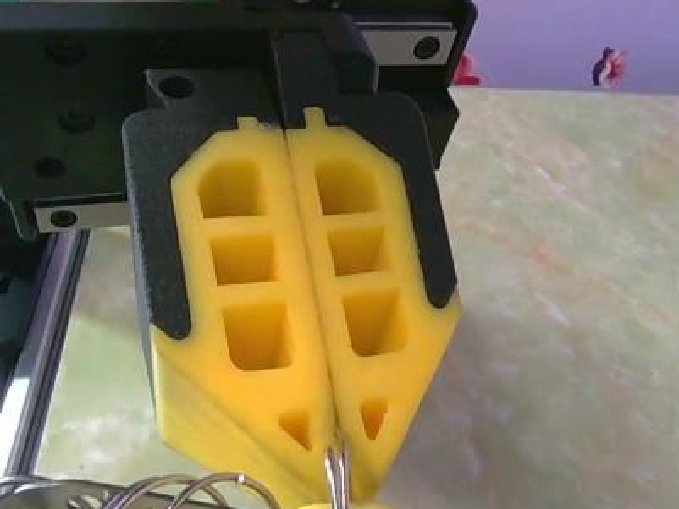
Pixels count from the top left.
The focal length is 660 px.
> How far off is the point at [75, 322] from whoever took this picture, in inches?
13.4 in.
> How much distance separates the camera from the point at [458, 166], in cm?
50.2 cm.
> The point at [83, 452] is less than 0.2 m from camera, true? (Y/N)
N.
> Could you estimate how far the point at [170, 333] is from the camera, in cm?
9.6 cm.
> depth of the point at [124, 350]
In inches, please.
12.9 in.
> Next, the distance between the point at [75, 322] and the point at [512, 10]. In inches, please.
21.1 in.
